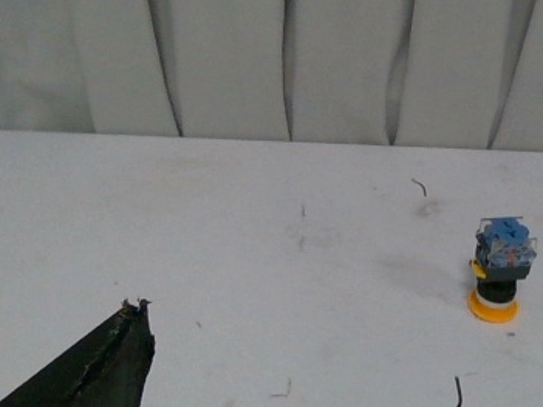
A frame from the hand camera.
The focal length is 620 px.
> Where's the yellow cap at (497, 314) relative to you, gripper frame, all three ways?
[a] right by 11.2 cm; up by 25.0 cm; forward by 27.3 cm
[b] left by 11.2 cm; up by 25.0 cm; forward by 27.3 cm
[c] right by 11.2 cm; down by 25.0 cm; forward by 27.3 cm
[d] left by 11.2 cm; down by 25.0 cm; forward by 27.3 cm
[c] right by 11.2 cm; down by 25.0 cm; forward by 27.3 cm
